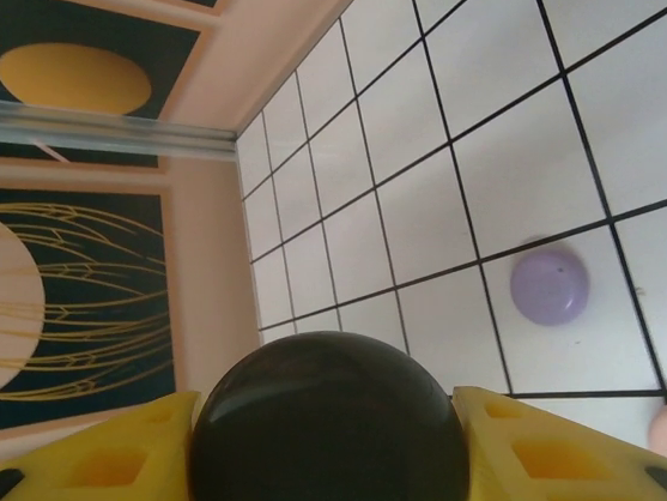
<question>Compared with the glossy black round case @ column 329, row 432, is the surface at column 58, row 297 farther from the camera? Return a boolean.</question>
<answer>True</answer>
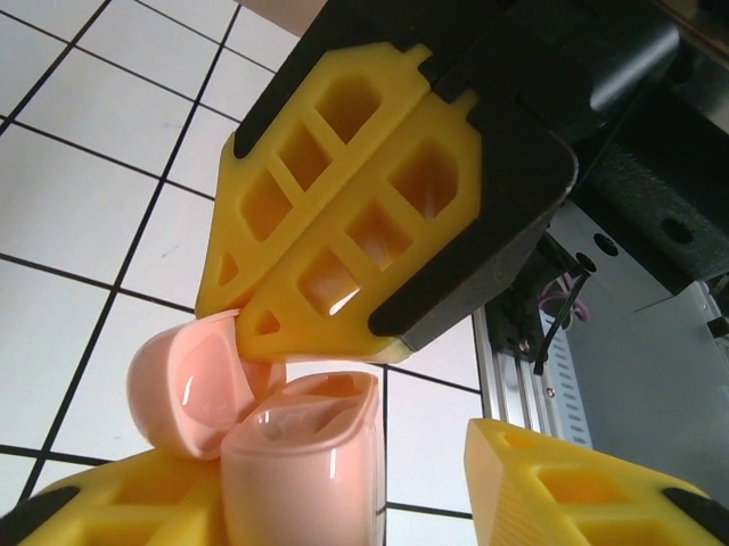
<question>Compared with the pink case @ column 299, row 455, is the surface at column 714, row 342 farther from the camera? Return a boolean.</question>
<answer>True</answer>
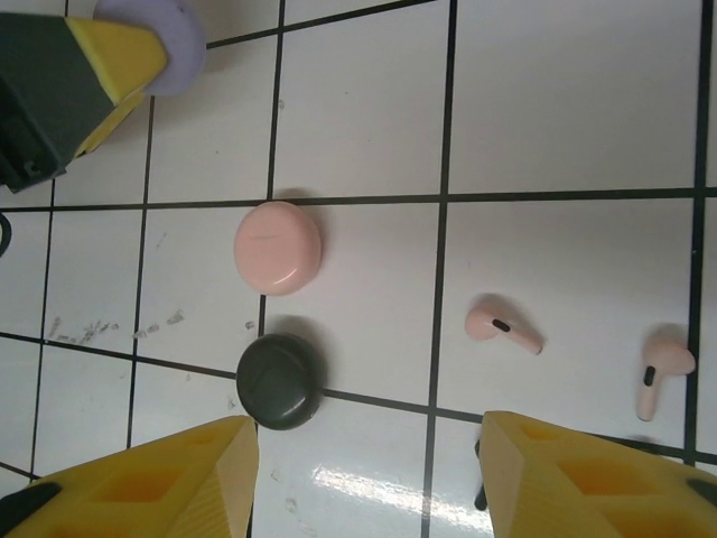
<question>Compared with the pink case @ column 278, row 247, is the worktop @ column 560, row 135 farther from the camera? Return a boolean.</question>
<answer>False</answer>
